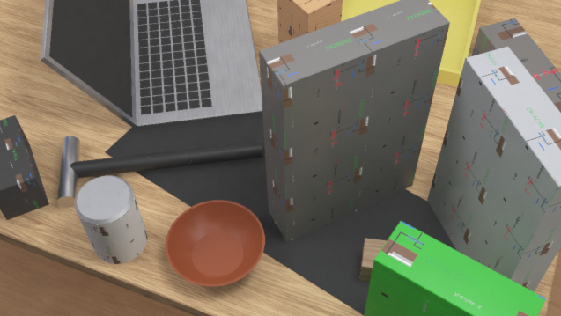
Looking at this photo, what's the depth of the laptop at (148, 46)? I need it in mm.
Answer:
The camera is 1181 mm from the laptop at (148, 46).
How far from the camera would you say the box at (10, 167) is? I need it in mm.
Answer:
It's about 963 mm away.
the depth at the spot at (239, 40)? I need it in mm.
Answer:
It's roughly 1186 mm from the lens.
Which is at less depth: the spot at (440, 122) or the can at (111, 219)?
Answer:
The can at (111, 219) is closer.
Is the distance from the camera to the spot at (168, 47) smaller than the distance from the camera to the bowl at (215, 243)?
Answer:
No
Give the 3D distance separating the bowl at (215, 243) and the can at (111, 219). I need it in mm.
Answer:
Looks like 158 mm.
